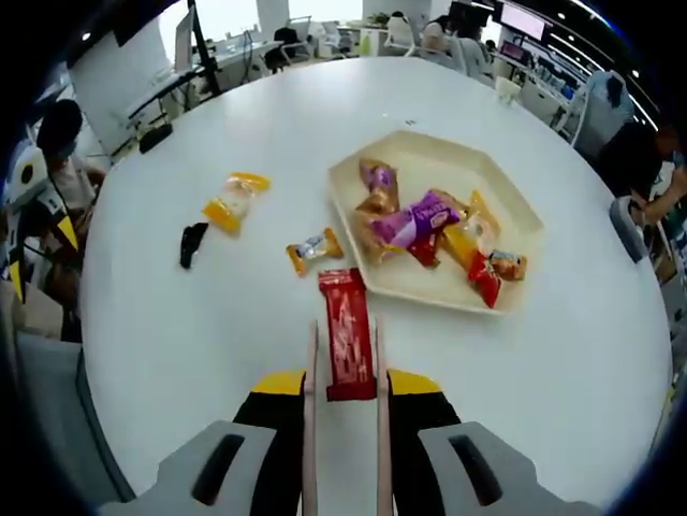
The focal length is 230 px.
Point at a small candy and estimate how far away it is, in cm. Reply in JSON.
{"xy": [320, 246], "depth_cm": 18.1}
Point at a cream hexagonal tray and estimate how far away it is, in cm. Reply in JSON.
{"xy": [427, 161], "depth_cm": 23.2}
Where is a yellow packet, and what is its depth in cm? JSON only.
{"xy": [228, 209], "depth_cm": 18.9}
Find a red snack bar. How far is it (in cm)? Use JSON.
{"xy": [341, 285], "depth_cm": 16.1}
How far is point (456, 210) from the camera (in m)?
0.164
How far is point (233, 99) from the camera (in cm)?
37.9
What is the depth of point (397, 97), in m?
0.344
